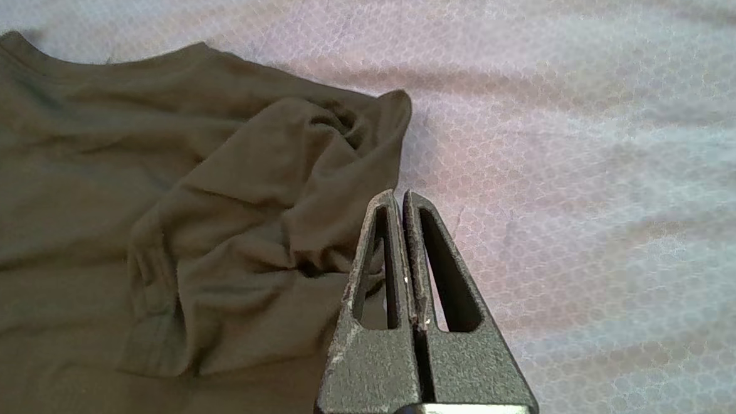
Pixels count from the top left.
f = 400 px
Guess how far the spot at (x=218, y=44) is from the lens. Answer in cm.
28.0 cm
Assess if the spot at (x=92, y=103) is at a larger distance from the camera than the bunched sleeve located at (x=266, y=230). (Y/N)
Y
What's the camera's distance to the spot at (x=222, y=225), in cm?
23.5 cm
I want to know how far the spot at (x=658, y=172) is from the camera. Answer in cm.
21.1 cm
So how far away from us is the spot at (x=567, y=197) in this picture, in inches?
8.5 in
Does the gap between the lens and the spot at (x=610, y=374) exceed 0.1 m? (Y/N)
Y
